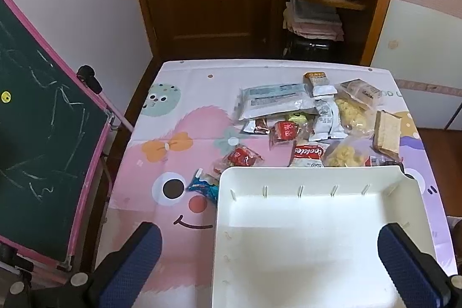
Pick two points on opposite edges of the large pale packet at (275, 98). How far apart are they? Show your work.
True span ≈ 14.5 cm
Endpoints: (239, 105), (307, 93)
Span in pixels = √((307 - 239)² + (105 - 93)²) = 69 px
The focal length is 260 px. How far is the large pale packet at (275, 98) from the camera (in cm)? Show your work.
Depth = focal length · true span / span in pixels = 260 · 14.5 / 69 = 54.6 cm
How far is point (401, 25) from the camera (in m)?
0.881
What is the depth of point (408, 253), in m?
0.082
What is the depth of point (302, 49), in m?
1.267
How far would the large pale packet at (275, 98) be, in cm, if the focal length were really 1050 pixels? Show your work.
Depth = focal length · true span / span in pixels = 1050 · 14.5 / 69 = 220.7 cm
